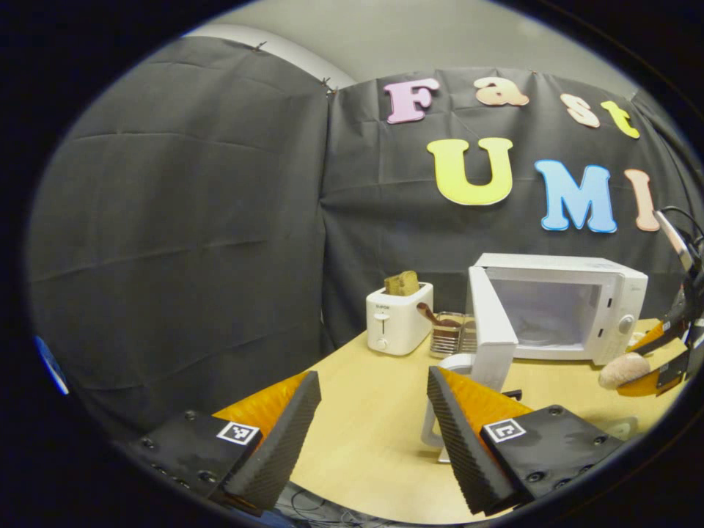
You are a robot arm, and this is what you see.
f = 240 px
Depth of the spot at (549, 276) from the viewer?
approx. 14.2 inches

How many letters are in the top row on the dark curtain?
There are four letters in the top row.

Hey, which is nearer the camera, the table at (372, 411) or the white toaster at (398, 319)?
the table

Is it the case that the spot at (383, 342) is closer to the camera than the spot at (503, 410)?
no

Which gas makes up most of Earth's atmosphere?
Nitrogen

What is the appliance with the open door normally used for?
It is normally used for heating or cooking food quickly.

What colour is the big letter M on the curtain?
Blue

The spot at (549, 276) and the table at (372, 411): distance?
approx. 18.7 inches

